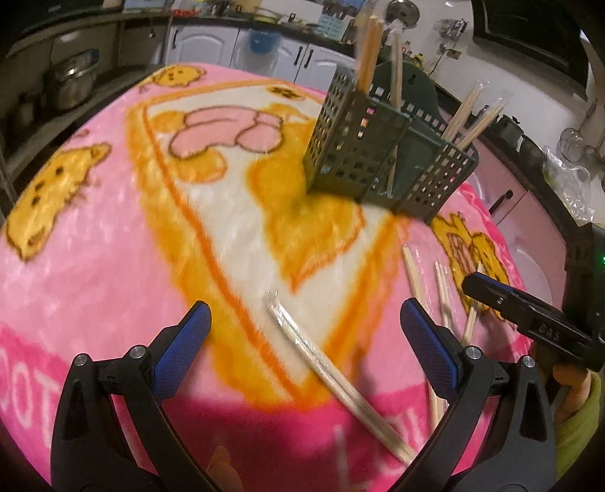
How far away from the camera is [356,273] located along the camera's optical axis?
18.1 cm

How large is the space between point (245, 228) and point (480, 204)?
0.555m

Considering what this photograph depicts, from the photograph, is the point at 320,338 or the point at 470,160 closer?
the point at 320,338

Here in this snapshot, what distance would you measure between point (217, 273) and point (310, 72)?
142.6 centimetres

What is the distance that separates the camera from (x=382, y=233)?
0.742ft

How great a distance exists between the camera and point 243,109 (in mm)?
315

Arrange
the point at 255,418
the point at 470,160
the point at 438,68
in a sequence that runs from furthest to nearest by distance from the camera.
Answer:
the point at 438,68
the point at 470,160
the point at 255,418

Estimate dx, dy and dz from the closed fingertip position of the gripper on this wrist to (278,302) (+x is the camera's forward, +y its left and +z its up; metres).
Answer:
(0.015, 0.015, -0.005)

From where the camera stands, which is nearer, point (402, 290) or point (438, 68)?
point (402, 290)

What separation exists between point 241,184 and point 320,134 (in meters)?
0.093

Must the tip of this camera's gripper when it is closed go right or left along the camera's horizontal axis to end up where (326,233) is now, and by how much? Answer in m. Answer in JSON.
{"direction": "right", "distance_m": 0.020}

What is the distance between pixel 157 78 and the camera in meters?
0.332

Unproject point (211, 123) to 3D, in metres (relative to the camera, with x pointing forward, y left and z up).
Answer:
(0.260, 0.118, 0.152)

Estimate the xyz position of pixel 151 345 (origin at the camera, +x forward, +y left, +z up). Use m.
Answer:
(0.068, 0.057, -0.040)

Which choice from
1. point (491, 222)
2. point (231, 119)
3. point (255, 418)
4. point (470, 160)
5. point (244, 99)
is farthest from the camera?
point (491, 222)

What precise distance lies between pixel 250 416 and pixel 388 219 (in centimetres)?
22.7

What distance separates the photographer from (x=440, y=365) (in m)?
0.067

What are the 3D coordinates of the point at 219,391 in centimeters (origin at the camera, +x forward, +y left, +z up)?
(9.9, 4.4, -8.0)

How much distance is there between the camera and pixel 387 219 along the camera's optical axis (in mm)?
245

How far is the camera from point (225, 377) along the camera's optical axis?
106mm

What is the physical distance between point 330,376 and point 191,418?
8.3cm

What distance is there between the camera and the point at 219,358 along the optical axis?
0.364 feet

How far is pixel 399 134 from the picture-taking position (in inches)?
7.17

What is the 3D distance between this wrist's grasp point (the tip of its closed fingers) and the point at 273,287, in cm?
2.8

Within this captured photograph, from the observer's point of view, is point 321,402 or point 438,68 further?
point 438,68

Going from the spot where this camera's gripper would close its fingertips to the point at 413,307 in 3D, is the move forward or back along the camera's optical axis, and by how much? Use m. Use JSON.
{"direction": "back", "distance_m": 0.032}

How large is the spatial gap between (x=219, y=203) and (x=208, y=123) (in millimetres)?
155
